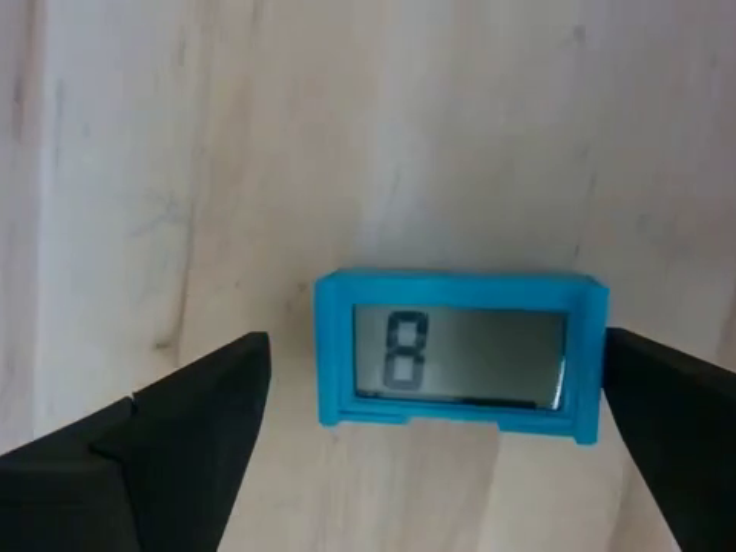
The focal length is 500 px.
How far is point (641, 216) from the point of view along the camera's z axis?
113mm

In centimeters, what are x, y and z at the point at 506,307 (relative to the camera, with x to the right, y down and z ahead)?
(3.1, 0.7, 11.0)

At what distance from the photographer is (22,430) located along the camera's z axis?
0.16 meters

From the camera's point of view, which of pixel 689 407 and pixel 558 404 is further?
pixel 558 404

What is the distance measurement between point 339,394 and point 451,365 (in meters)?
0.03

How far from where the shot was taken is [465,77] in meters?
0.12

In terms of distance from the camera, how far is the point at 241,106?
0.429 ft

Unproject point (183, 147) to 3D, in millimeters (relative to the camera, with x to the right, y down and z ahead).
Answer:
(-49, -34, 136)

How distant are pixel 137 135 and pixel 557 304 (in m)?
0.12

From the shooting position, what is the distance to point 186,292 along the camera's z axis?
0.14m

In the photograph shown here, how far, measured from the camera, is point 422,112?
0.12 metres

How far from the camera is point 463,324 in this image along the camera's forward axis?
0.11 metres

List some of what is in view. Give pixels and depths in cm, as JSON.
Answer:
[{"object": "teal counter", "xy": [457, 356], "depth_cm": 11.5}]

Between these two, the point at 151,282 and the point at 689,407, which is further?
the point at 151,282

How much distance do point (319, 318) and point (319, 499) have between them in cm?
6.0

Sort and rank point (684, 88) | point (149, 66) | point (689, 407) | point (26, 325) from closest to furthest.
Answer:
point (689, 407)
point (684, 88)
point (149, 66)
point (26, 325)

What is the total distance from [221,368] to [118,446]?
2.5cm

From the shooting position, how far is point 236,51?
129 mm
